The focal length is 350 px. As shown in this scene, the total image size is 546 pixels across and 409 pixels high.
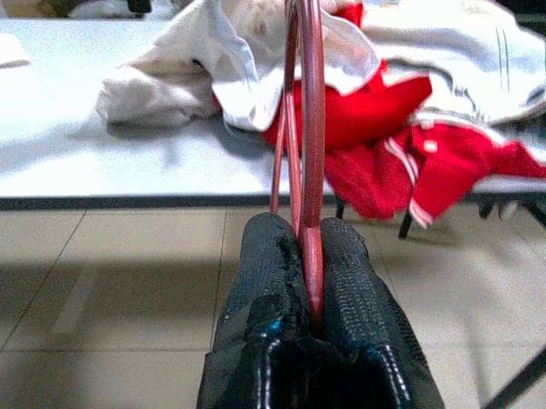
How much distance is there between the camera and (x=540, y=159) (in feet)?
1.040

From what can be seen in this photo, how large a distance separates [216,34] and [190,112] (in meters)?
0.101

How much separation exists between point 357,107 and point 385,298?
0.844 ft

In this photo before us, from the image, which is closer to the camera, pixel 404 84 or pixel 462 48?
pixel 404 84

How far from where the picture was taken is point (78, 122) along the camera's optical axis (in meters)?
0.385

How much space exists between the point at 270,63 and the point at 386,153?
0.135 meters

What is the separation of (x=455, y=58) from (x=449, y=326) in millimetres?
780

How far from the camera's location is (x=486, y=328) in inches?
35.82

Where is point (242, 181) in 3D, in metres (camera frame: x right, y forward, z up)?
(-0.025, 0.304, 0.018)

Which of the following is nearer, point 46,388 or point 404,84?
point 404,84

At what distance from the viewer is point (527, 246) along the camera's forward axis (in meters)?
1.140

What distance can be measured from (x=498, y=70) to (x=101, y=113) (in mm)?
419

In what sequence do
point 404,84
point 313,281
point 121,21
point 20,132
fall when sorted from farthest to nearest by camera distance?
point 121,21 > point 20,132 > point 404,84 > point 313,281

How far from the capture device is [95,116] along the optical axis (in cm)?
39.6

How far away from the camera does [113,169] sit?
31.8cm

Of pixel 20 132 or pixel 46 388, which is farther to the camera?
pixel 46 388

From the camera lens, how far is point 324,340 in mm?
61

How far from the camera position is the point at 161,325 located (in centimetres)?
90.8

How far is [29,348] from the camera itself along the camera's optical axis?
0.872 meters

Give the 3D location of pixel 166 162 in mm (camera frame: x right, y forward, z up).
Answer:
(-99, 326, 37)

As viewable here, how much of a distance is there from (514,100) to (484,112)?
0.037m

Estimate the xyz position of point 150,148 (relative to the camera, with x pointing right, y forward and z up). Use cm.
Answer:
(-12.1, 34.3, 5.2)

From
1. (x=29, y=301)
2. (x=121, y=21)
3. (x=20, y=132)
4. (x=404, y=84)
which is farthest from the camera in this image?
(x=29, y=301)
